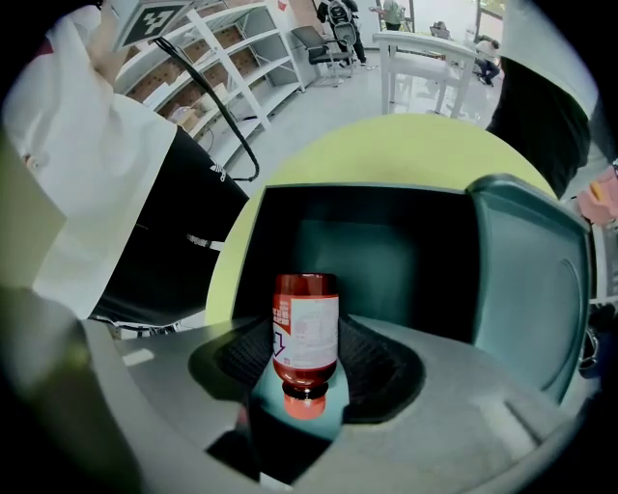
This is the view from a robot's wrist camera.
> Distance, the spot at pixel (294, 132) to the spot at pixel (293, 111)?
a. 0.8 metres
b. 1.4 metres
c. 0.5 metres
c
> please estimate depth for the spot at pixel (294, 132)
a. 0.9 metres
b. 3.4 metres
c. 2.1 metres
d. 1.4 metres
d
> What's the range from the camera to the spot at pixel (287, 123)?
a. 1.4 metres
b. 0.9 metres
a
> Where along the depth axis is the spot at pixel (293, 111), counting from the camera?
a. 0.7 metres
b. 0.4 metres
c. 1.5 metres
c
